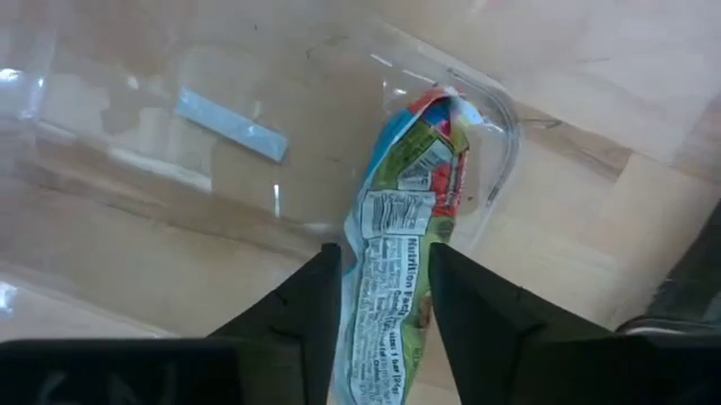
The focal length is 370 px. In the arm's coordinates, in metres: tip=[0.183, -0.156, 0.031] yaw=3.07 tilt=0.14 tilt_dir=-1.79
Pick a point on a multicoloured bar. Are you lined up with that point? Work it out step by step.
Multicoloured bar: pixel (402, 270)
Where the gripper would land: (388, 245)
Offset right in the image ≈ 0.006 m
Offset up in the image ≈ -0.010 m
Image right, in the arm's axes = (cos(yaw), sin(yaw)) = (cos(3.07), sin(3.07)) = (-0.997, 0.072)
Image up, in the arm's axes = (-sin(yaw), cos(yaw)) = (-0.072, -0.997)
Move = offset right * image right + offset up * image up = 0.006 * (-0.997, 0.072) + (-0.010) * (-0.072, -0.997) = (-0.005, 0.010) m
Goal = tip + move = (0.183, -0.156) + (-0.005, 0.010) = (0.178, -0.146) m
Distance to move = sqrt((-0.005)^2 + 0.010^2) = 0.011 m
Lined up (within 0.02 m)? 0.011 < 0.02, so yes
